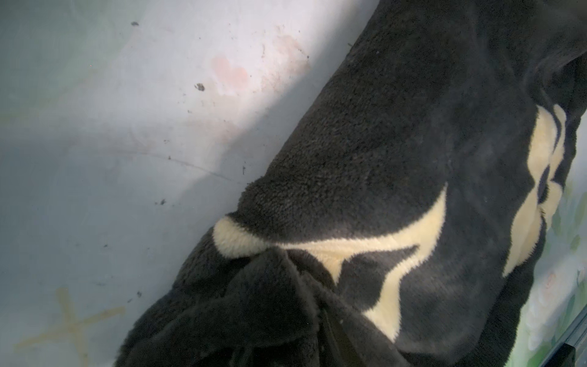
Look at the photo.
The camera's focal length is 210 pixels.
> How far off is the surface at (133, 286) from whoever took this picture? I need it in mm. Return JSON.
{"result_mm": 88}
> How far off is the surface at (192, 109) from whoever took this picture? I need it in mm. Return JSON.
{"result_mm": 90}
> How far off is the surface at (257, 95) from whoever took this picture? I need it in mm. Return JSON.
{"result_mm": 100}
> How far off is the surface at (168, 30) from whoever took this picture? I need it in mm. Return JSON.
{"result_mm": 84}
